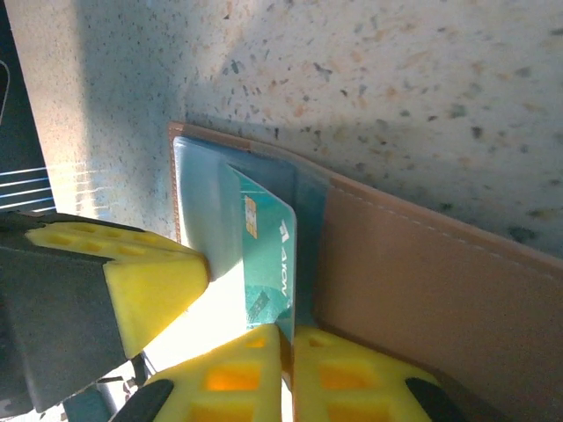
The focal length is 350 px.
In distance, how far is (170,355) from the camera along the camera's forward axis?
260 mm

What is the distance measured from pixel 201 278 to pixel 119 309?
0.032m

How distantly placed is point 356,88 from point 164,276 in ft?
0.292

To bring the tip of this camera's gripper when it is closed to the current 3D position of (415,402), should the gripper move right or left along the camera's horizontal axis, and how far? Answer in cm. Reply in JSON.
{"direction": "right", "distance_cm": 2.0}

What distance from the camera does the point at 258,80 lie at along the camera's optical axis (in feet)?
0.361

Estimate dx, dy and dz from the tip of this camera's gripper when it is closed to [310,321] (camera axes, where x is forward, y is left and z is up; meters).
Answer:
(0.009, -0.007, 0.003)

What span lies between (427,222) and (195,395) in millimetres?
55

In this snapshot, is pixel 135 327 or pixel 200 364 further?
pixel 135 327

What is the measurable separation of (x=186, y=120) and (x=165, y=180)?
4.6 cm

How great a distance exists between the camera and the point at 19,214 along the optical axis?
0.449 ft

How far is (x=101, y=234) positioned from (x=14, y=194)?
55.7 cm

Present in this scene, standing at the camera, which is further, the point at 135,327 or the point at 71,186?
the point at 71,186

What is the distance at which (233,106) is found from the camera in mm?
124

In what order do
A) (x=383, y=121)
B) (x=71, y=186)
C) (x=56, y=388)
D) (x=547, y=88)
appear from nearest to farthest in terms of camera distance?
(x=547, y=88) < (x=383, y=121) < (x=56, y=388) < (x=71, y=186)

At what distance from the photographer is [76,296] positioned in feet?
0.356

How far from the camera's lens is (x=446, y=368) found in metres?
0.072

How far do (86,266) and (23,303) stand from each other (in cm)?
2.2

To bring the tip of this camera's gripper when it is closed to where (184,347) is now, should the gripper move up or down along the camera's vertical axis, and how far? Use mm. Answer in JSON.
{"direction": "down", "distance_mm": 53}

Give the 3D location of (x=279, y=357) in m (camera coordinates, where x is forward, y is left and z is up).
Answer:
(0.072, 0.001, -0.030)

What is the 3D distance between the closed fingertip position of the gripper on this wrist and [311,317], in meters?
0.012

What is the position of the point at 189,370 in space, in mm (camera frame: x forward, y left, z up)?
(66, 18, -30)

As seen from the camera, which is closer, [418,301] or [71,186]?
[418,301]

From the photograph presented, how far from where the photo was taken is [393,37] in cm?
7.4

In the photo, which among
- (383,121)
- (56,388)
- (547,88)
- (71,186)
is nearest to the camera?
(547,88)

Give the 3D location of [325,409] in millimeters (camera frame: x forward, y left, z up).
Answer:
(56, -7, -32)

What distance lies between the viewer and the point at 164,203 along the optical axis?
19.6cm

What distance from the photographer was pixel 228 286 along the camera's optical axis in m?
0.135
